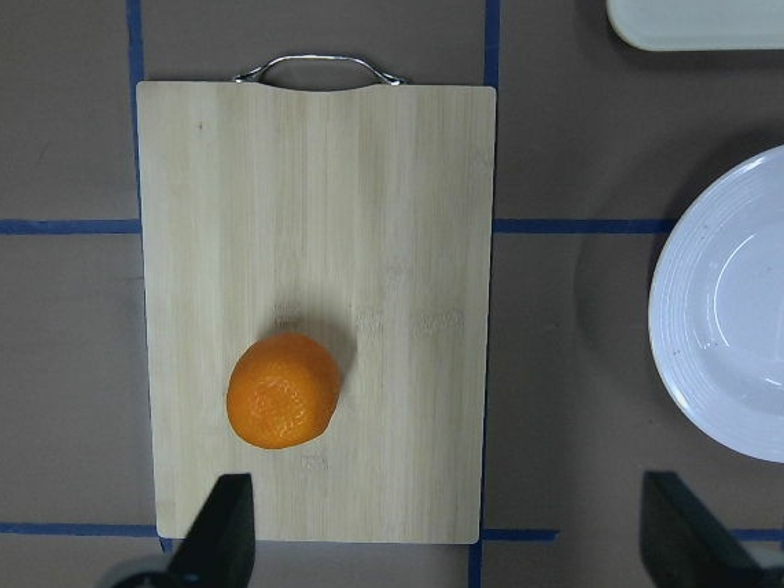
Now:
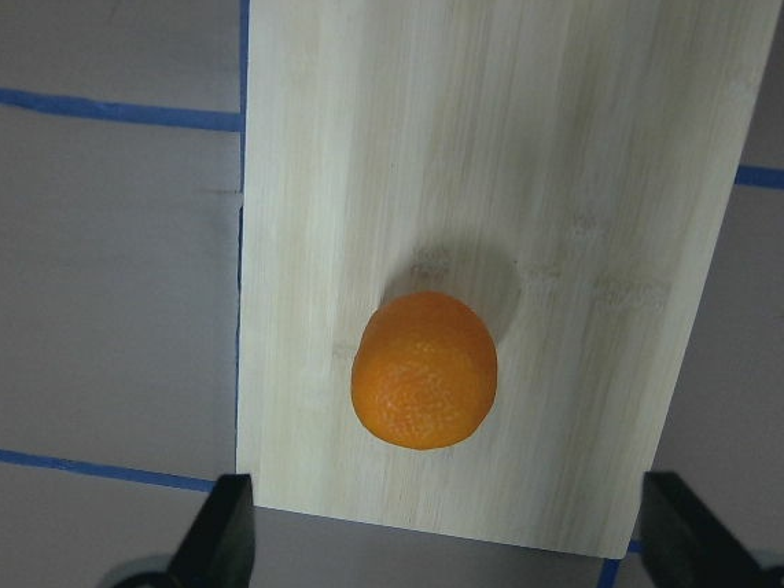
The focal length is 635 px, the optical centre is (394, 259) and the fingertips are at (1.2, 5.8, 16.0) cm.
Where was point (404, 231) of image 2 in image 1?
[265, 291]
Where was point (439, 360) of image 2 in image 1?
[285, 373]
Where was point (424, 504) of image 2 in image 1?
[312, 515]
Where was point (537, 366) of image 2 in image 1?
[379, 385]
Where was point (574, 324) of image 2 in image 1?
[400, 349]
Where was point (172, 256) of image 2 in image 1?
[95, 333]
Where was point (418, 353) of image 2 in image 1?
[269, 370]
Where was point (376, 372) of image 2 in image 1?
[241, 390]
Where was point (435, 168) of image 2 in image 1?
[282, 242]
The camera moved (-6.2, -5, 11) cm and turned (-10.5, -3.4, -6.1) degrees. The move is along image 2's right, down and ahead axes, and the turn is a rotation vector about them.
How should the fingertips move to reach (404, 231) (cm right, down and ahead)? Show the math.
Match in image 1: (265, 291)
Lens distortion: small
Corrected for the turn = (265, 291) rotated by (10.5, 3.4, 6.1) degrees = (306, 163)
Shift in x = 306 − 404 = -98 px
Pixels from centre = 306 − 394 = -88 px
Depth = (focal length × move right − pixels from centre × move ahead) ÷ shift = (635 × (-6.2) − (-88) × 11) ÷ (-98) = (-3937 − (-968)) ÷ (-98) = -2969 ÷ (-98) = 30.3 cm
Right of the camera = (x − centre x) × depth ÷ focal length = (404 − 394) × 30.3 ÷ 635 = 0.5 cm
Down from the camera = (y − centre y) × depth ÷ focal length = (231 − 259) × 30.3 ÷ 635 = -1.3 cm
Offset = (right, down, depth) − fingertips = (0.5, -1.3, 30.3) − (1.2, 5.8, 16.0) = (-0.7, -7.1, 14.3) cm
Would closing now pinch that exact spot? no
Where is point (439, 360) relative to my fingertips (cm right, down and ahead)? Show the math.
Match in image 1: (285, 373)
Lens distortion: small
Corrected for the turn = (285, 373) rotated by (10.5, 3.4, 6.1) degrees = (320, 245)
Shift in x = 320 − 439 = -119 px
Pixels from centre = 320 − 394 = -74 px
Depth = (focal length × move right − pixels from centre × move ahead) ÷ shift = (635 × (-6.2) − (-74) × 11) ÷ (-119) = (-3937 − (-814)) ÷ (-119) = -3123 ÷ (-119) = 26.2 cm
Right of the camera = (x − centre x) × depth ÷ focal length = (439 − 394) × 26.2 ÷ 635 = 1.9 cm
Down from the camera = (y − centre y) × depth ÷ focal length = (360 − 259) × 26.2 ÷ 635 = 4.2 cm
Offset = (right, down, depth) − fingertips = (1.9, 4.2, 26.2) − (1.2, 5.8, 16.0) = (0.7, -1.6, 10.2) cm
Would closing now pinch that exact spot? no
